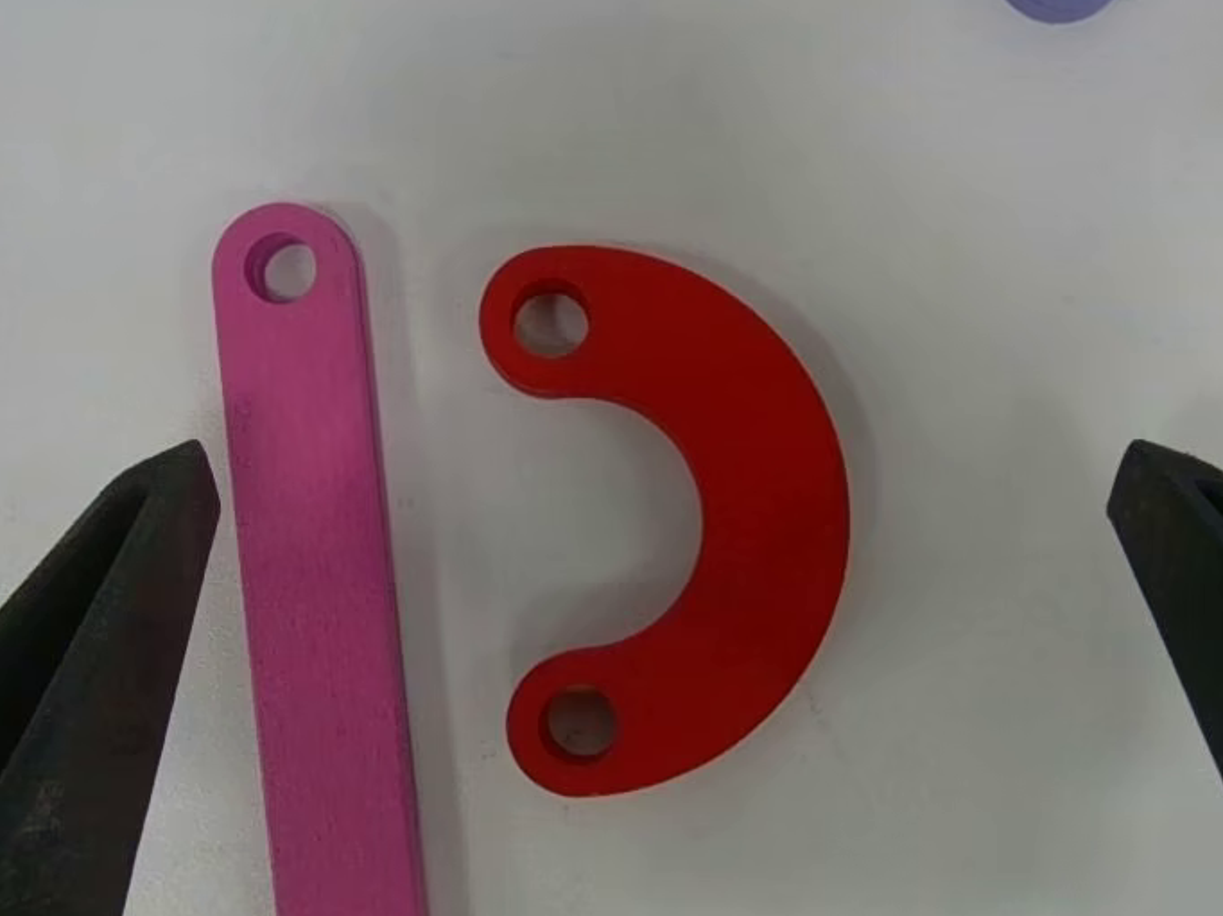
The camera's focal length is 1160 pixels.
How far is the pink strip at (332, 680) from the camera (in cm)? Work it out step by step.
Actual size ~ 1.9 cm
Endpoints: (253, 689), (401, 674)
Size in the image = sqrt((401 - 253)**2 + (689 - 674)**2) = 149 px
Depth = focal length * actual size / size in the image = 1160 * 1.9 / 149 = 14.8 cm
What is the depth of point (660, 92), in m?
0.156
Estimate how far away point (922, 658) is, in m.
0.153
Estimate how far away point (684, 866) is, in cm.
15.2
